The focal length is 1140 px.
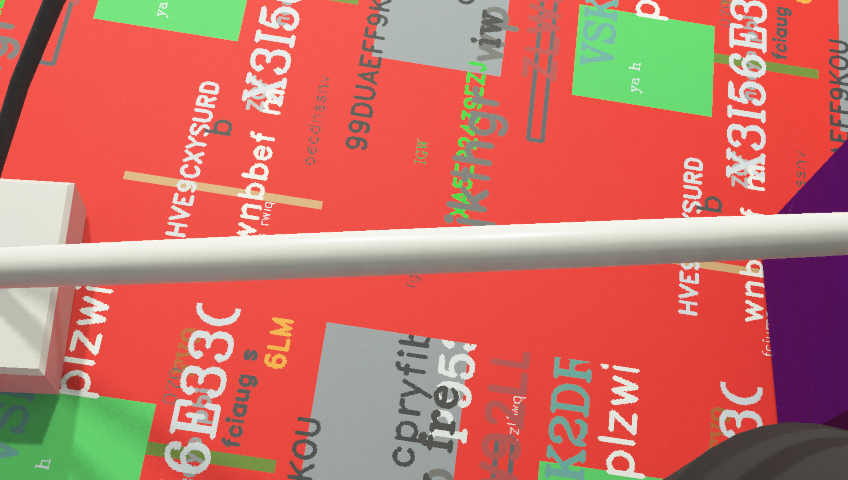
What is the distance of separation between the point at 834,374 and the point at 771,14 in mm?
197

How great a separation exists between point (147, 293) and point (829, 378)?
0.258m

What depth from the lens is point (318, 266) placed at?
0.217 m

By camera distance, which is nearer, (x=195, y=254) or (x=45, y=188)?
(x=195, y=254)

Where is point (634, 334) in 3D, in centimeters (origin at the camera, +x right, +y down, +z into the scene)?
(8.5, 3.8, 46.2)

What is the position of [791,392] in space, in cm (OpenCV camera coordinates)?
(14.1, 5.9, 43.9)

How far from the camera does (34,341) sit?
408 millimetres

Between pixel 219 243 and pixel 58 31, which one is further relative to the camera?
pixel 58 31

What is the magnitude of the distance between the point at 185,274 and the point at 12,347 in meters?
0.210

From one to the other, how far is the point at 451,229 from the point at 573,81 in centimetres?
30.2

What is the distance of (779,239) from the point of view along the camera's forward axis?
0.735ft

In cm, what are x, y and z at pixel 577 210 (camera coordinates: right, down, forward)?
(6.4, -1.2, 48.0)

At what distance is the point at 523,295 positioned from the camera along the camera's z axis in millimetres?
464

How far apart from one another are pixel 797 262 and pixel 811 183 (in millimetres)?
31

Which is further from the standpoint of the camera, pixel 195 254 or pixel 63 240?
pixel 63 240

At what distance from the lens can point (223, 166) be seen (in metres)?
0.473

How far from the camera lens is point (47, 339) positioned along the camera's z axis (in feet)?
1.345

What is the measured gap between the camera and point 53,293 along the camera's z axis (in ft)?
1.365

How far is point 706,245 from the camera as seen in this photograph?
0.219m

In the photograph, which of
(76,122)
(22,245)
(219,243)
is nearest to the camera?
(219,243)

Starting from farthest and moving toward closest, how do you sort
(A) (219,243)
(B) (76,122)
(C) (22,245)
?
(B) (76,122)
(C) (22,245)
(A) (219,243)

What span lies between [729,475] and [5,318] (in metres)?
0.275

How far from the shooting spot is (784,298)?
1.481 feet
